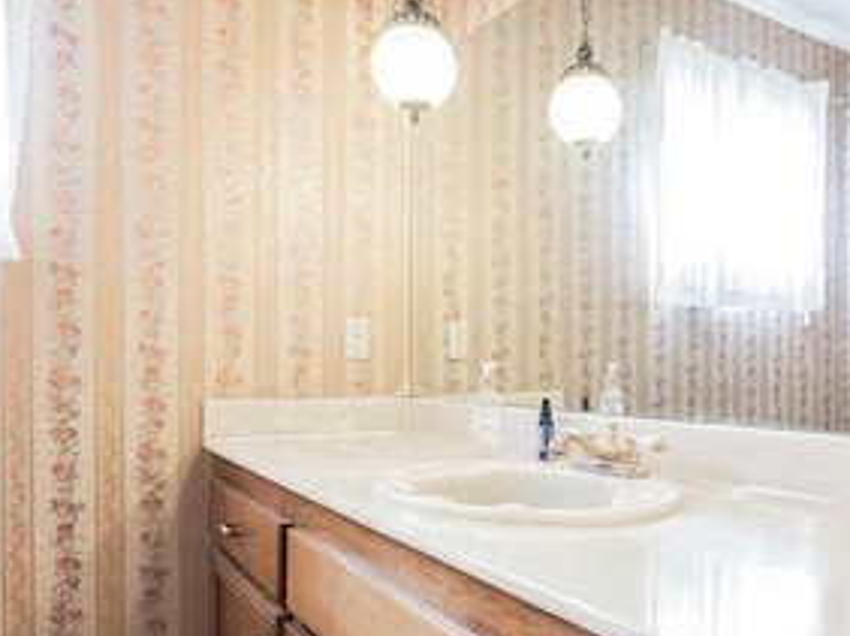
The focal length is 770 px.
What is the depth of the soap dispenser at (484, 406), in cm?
171.8
